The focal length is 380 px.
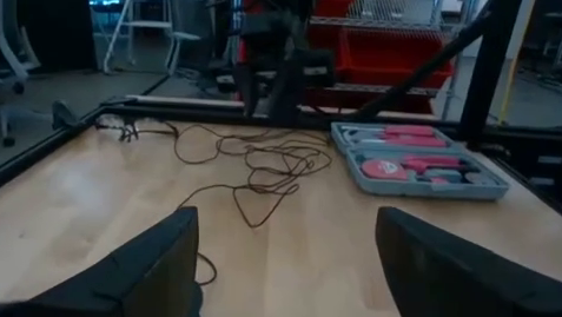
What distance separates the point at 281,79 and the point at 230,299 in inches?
12.39

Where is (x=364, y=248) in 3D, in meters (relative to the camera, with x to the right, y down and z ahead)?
(0.089, 0.096, 0.413)

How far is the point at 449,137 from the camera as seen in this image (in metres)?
0.754

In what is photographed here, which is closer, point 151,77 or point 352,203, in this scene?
point 352,203

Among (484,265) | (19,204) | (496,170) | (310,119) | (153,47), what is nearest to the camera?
(484,265)

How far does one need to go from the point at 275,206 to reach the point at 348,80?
140.1cm

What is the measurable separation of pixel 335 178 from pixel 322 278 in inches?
8.75

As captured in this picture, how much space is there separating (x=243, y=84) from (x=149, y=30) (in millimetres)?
4828

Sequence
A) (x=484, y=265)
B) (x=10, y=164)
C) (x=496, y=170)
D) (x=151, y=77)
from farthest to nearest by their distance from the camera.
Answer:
(x=151, y=77), (x=496, y=170), (x=10, y=164), (x=484, y=265)

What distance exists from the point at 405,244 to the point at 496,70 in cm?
74.0

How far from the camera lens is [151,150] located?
61.3 cm

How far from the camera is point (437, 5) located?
193.2 cm

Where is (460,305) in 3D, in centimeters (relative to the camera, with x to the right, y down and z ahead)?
(3.4, 2.8, 7.4)

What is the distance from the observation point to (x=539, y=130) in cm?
79.2

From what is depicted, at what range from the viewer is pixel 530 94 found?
393.4 centimetres

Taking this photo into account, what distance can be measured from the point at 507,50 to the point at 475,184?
31.2cm

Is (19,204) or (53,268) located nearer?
(53,268)

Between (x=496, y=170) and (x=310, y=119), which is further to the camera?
(x=310, y=119)

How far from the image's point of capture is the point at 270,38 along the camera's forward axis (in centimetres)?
52.5

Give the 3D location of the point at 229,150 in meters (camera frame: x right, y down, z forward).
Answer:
(-0.088, -0.014, 0.637)

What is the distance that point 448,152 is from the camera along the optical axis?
624 millimetres

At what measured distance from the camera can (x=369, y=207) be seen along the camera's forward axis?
49.5 centimetres

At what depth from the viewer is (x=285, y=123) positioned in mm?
754
